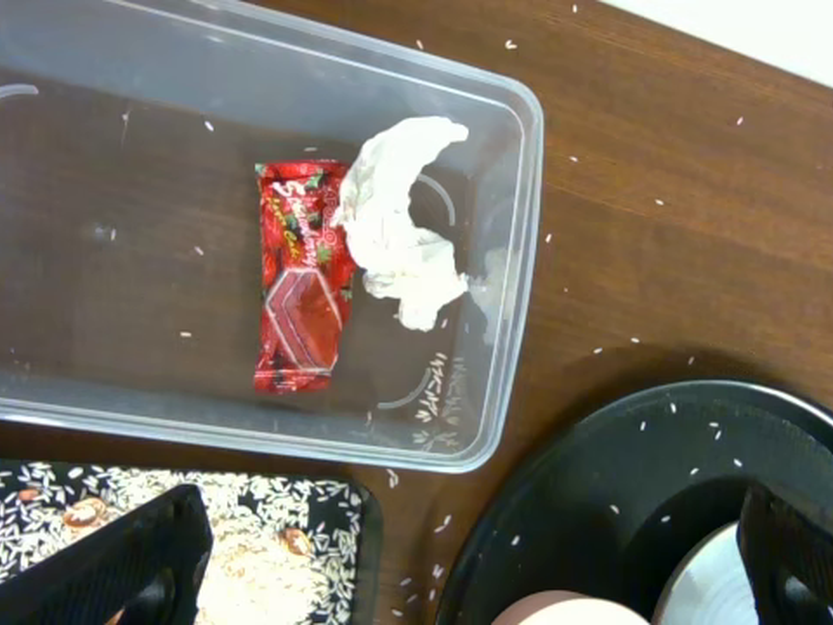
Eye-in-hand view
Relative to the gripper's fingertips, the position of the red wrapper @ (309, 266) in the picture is higher.
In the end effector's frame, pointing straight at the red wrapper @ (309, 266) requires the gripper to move down.
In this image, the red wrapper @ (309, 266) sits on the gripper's left.
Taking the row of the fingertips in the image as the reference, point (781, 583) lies below it.
